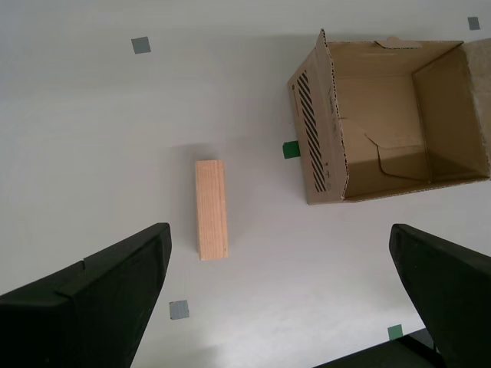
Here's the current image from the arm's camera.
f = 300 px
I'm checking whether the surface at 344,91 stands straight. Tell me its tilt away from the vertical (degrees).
87
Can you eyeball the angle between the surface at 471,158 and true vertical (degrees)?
1
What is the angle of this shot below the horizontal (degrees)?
78
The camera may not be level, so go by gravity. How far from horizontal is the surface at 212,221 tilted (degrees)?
4
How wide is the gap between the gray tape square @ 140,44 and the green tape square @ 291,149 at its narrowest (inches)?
9.4
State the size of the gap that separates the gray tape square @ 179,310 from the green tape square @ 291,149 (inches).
10.0
